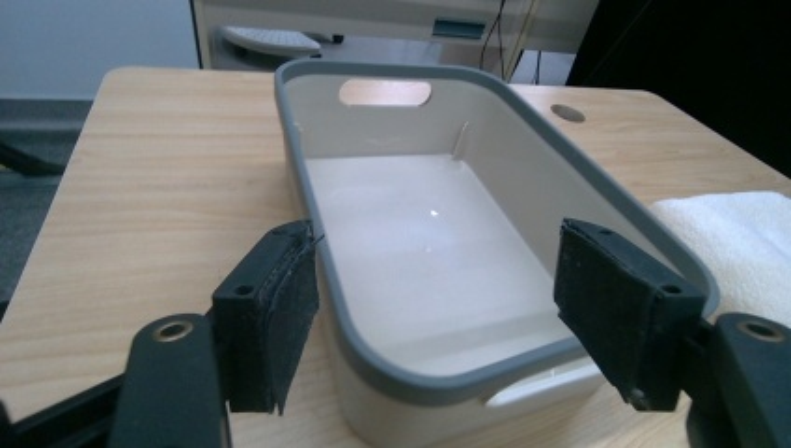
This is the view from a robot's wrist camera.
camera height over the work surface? approx. 21.3 cm
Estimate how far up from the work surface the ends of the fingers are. approx. 13.5 cm
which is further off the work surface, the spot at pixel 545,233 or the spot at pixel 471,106 the spot at pixel 471,106
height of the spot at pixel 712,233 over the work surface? approx. 5.2 cm
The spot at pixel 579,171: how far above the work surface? approx. 7.9 cm
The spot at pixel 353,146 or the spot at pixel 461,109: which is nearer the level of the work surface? the spot at pixel 353,146
